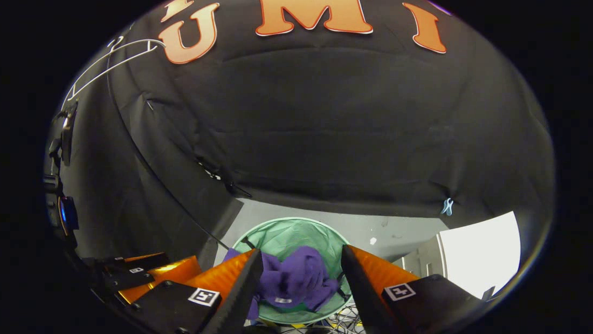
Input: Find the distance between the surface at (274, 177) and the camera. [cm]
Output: 89.8cm
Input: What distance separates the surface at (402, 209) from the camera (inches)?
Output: 32.1in
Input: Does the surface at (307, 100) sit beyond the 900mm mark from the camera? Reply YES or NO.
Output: NO
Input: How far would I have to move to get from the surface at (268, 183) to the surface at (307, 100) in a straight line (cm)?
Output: 56.3cm
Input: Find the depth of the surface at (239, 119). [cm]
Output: 66.7cm
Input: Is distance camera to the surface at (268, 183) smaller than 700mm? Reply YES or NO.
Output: NO
